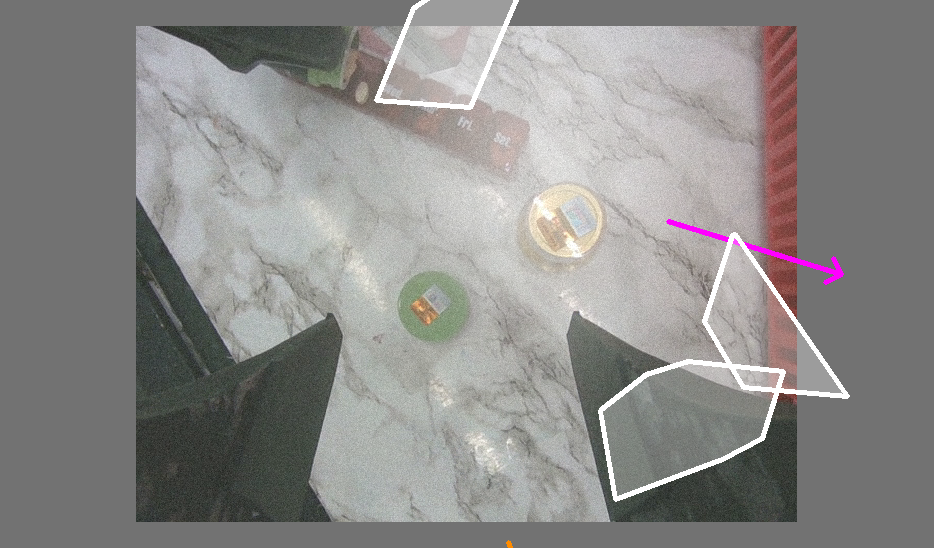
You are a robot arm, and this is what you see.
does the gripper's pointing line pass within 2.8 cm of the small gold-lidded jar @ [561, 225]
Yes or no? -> No
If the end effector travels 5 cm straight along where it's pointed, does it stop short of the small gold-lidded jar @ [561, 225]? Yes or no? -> Yes
